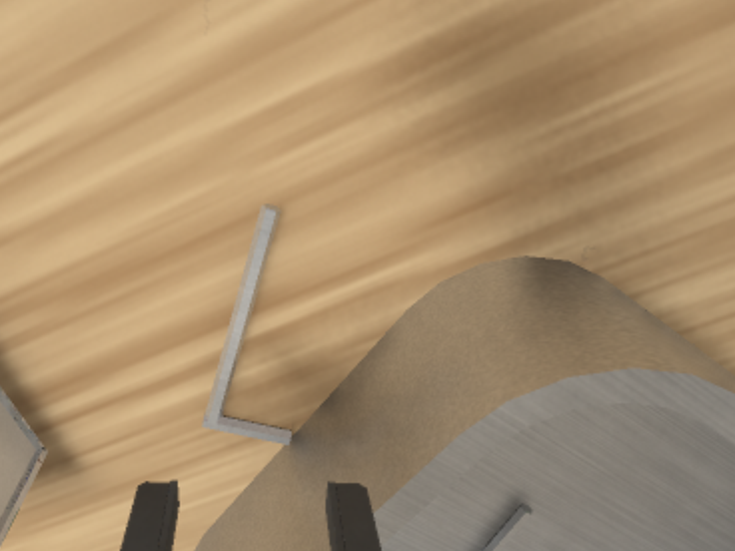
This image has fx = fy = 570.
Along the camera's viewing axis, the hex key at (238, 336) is 0.136 m out.
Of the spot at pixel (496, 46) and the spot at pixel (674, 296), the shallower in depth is the spot at pixel (496, 46).
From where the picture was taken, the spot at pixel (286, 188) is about 0.126 m away.
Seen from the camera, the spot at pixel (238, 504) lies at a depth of 0.161 m.
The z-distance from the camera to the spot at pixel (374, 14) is 0.114 m.
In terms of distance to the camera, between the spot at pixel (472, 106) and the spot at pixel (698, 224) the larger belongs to the spot at pixel (698, 224).
